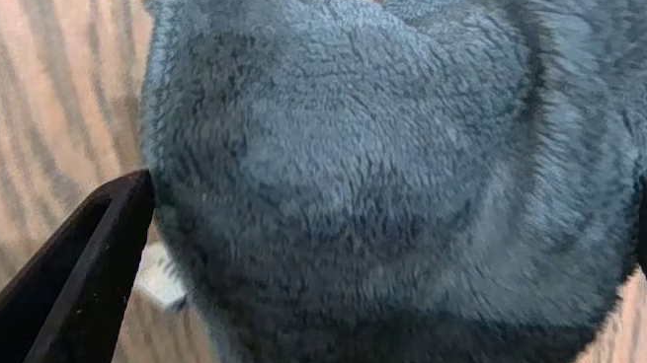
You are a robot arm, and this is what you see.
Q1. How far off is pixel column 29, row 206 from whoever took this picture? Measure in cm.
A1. Roughly 16.1 cm.

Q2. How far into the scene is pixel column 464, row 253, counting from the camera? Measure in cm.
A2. About 12.2 cm from the camera.

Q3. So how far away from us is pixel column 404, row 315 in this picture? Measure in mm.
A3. The depth is 126 mm.

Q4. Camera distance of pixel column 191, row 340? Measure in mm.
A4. About 177 mm.

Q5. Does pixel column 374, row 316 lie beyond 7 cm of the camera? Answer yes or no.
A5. Yes.

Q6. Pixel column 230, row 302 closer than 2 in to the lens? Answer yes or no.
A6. No.

